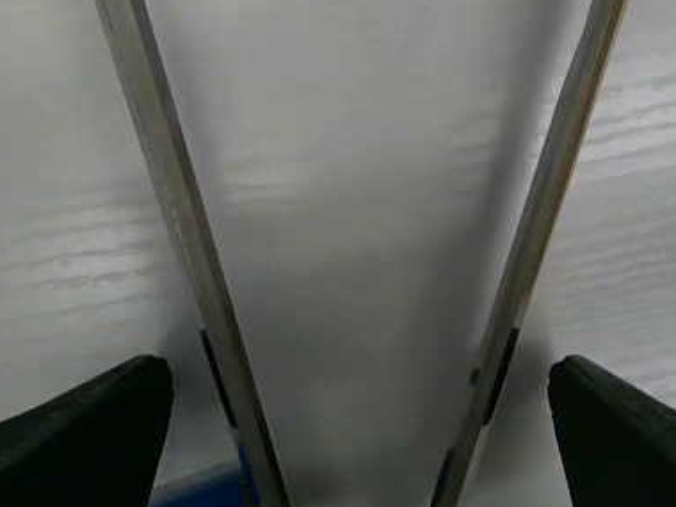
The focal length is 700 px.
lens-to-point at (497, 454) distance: 15.4cm
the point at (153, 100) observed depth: 14.4cm
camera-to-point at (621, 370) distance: 15.0cm
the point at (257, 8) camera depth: 14.1cm
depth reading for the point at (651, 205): 14.4cm
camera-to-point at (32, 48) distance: 14.4cm
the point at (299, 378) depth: 15.2cm
